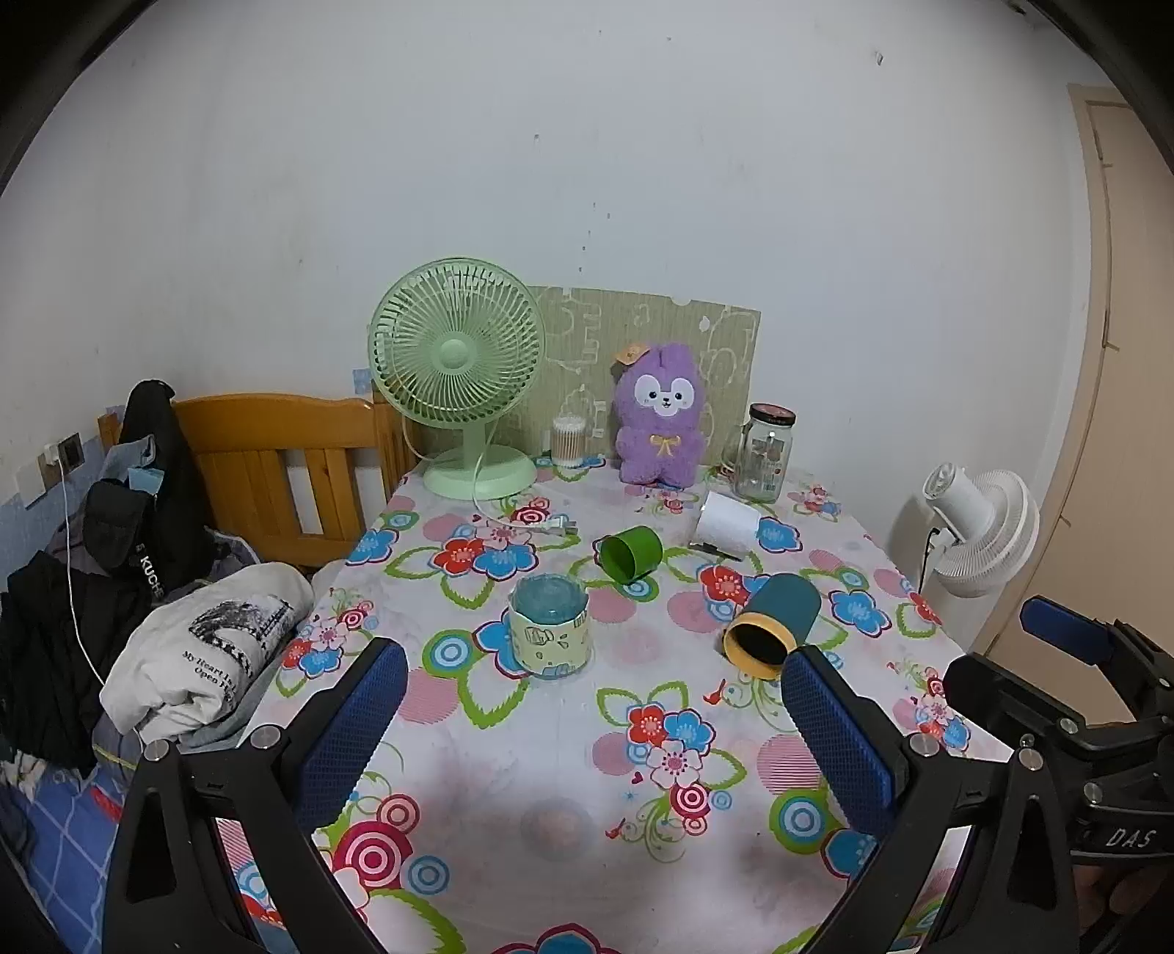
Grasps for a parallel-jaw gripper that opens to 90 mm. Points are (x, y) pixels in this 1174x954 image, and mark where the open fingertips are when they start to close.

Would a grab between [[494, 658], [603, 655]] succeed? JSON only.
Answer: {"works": false, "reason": "slips"}

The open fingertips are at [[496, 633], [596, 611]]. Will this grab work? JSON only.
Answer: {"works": true}

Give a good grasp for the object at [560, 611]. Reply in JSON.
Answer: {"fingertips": [[497, 622], [599, 623]]}

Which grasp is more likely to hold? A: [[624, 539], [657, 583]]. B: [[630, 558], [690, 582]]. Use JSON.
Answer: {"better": "A", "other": "finger_hits_object"}

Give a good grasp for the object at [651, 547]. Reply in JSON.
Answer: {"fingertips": [[590, 552], [671, 561]]}

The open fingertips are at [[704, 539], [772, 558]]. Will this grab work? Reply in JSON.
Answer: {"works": false, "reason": "slips"}

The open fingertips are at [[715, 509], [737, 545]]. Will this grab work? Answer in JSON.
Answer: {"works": true}

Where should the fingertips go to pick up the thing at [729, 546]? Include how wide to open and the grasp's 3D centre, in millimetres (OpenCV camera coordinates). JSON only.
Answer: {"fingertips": [[690, 522], [762, 534]], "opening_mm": 88, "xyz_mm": [162, 19, 522]}

